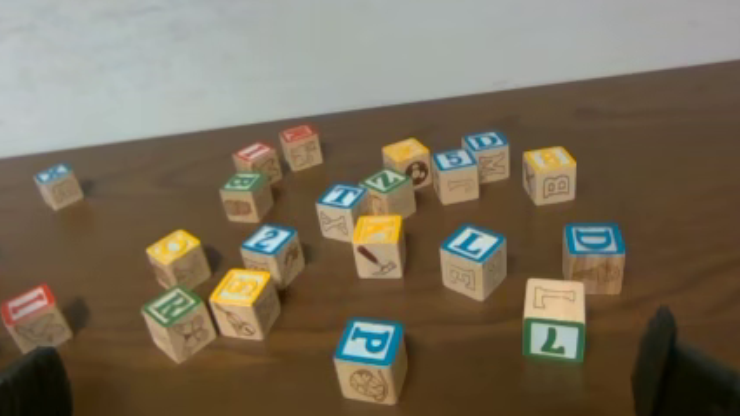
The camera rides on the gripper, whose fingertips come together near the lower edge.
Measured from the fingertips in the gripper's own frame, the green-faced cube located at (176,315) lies 101 millimetres left, 131 millimetres down and 197 millimetres forward.
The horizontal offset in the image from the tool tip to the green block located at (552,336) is 104 millimetres right.
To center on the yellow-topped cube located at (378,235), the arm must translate right.
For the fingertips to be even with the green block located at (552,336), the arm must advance 162 millimetres.
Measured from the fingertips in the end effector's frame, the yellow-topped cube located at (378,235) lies 18 millimetres right, 106 millimetres down and 249 millimetres forward.
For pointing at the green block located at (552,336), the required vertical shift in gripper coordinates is down.
